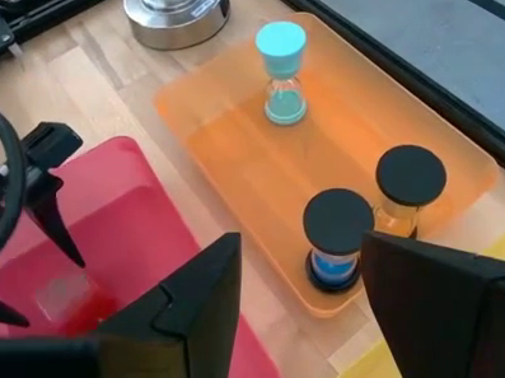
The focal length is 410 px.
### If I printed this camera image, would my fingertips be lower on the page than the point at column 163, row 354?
no

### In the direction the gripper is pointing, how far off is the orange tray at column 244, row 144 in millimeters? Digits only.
320

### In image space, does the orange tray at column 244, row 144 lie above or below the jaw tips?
above

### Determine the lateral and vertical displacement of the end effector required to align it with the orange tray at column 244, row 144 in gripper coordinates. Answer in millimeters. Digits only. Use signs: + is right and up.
-37, -58

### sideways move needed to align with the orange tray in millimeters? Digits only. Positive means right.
-37

